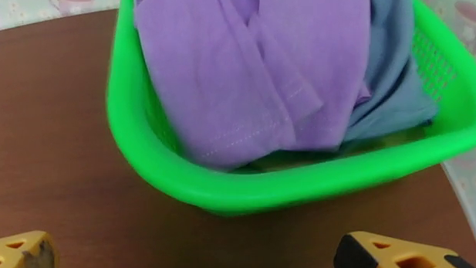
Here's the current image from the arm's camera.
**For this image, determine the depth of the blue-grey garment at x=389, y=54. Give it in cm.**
21.3 centimeters.

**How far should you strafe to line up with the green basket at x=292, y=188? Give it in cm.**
3.0 centimeters to the right.

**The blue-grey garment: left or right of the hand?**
Right.

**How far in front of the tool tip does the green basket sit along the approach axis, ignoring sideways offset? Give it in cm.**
3.0 centimeters.

